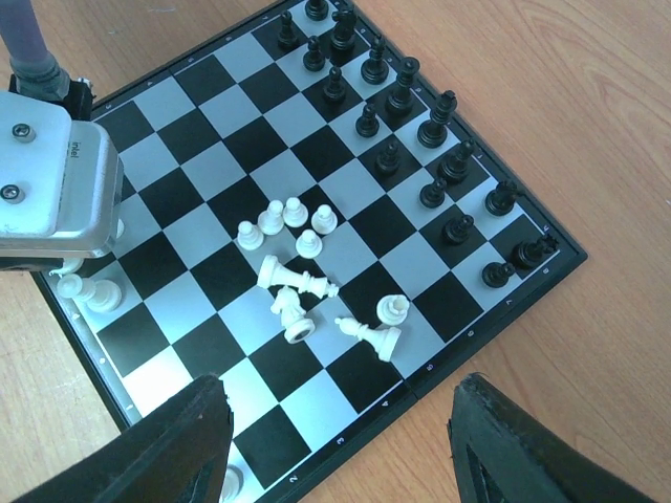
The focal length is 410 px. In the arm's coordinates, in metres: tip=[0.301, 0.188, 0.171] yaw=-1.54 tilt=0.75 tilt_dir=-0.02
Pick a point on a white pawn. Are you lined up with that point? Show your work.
White pawn: at (325, 219)
Going straight down, the gripper lands at: (329, 386)
Offset right in the image ≈ -0.003 m
Offset up in the image ≈ 0.094 m
Image right, in the arm's axes = (cos(yaw), sin(yaw)) = (cos(-1.54), sin(-1.54)) = (0.031, -1.000)
Image up, in the arm's axes = (-sin(yaw), cos(yaw)) = (1.000, 0.031)
Move = offset right · image right + offset up · image up = -0.003 · (0.031, -1.000) + 0.094 · (1.000, 0.031) = (0.094, 0.006) m
Goal = tip + move = (0.301, 0.188) + (0.094, 0.006) = (0.395, 0.194) m
Length of the move = √(0.094² + 0.006²) = 0.094 m
Lined up (within 0.02 m)? 0.094 ≥ 0.02, so no
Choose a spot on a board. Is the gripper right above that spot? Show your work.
Board: at (229, 130)
Going straight down, the gripper lands at: (329, 386)
Offset right in the image ≈ -0.069 m
Offset up in the image ≈ 0.161 m
Image right, in the arm's axes = (cos(yaw), sin(yaw)) = (cos(-1.54), sin(-1.54)) = (0.031, -1.000)
Image up, in the arm's axes = (-sin(yaw), cos(yaw)) = (1.000, 0.031)
Move = offset right · image right + offset up · image up = -0.069 · (0.031, -1.000) + 0.161 · (1.000, 0.031) = (0.159, 0.074) m
Goal = tip + move = (0.301, 0.188) + (0.159, 0.074) = (0.460, 0.262) m
Length of the move = √(0.159² + 0.074²) = 0.175 m
Lined up (within 0.02 m)? 0.175 ≥ 0.02, so no
